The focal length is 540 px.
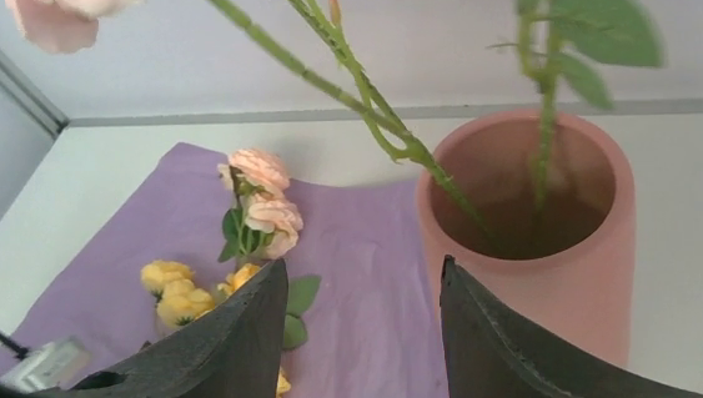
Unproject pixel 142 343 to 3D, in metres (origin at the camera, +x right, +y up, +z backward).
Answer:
(-0.217, -0.151, -0.564)

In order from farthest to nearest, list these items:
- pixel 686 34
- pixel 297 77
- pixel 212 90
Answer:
1. pixel 212 90
2. pixel 297 77
3. pixel 686 34

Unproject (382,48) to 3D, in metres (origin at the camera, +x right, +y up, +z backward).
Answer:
(0.036, 0.171, -0.613)

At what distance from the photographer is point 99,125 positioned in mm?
843

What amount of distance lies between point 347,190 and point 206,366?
20.75 inches

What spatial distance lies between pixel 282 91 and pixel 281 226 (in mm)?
221

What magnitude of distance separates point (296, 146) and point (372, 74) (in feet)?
0.43

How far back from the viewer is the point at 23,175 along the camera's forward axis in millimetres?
848

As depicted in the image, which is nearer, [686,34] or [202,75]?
[686,34]

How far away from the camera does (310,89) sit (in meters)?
0.69

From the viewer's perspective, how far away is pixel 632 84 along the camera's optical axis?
1.868 feet

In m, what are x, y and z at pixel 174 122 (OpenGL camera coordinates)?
(-0.256, 0.110, -0.790)

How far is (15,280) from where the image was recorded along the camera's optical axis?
68.1 cm

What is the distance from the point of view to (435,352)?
0.37m

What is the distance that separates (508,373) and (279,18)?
594 mm

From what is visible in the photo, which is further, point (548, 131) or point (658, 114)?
point (658, 114)

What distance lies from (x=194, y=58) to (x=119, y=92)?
0.17m

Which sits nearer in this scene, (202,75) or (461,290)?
(461,290)

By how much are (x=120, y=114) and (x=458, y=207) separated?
2.377ft

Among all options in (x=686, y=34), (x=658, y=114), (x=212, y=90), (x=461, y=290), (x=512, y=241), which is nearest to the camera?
(x=461, y=290)

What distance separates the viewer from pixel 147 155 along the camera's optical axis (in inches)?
29.94

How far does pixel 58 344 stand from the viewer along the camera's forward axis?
37.7 centimetres

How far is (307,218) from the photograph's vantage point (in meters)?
0.60
